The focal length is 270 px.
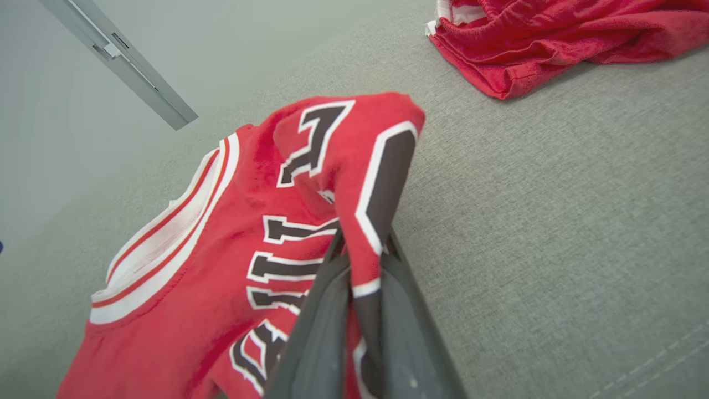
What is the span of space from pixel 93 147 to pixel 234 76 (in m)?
0.404

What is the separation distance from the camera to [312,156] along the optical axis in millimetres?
94

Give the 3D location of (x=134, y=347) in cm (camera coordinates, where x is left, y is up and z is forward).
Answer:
(11.8, -8.0, 14.2)

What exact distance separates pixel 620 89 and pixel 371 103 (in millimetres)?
174

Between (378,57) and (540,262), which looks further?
(378,57)

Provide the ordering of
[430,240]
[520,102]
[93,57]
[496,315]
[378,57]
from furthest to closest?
[93,57]
[378,57]
[520,102]
[430,240]
[496,315]

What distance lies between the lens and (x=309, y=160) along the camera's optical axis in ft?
0.319

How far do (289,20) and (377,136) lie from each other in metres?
0.694

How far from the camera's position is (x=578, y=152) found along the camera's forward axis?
14.5cm

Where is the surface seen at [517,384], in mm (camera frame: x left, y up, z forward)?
(-64, -73, 104)

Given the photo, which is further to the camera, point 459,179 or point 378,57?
point 378,57

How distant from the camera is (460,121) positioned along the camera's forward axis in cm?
18.8

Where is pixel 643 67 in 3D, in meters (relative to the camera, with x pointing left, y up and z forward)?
(-0.182, 0.082, 0.161)

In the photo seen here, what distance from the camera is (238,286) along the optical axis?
0.397 feet

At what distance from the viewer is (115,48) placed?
1.829 ft

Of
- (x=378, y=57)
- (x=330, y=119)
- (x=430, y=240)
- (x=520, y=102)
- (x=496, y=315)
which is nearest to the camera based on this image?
(x=330, y=119)

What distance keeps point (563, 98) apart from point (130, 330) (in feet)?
0.966

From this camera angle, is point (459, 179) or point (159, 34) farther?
point (159, 34)

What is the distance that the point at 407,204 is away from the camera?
0.541ft

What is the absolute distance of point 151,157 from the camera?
357 millimetres

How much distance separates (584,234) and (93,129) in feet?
3.037

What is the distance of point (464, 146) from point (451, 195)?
3.9 cm

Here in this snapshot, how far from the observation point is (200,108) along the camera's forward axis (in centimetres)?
69.2
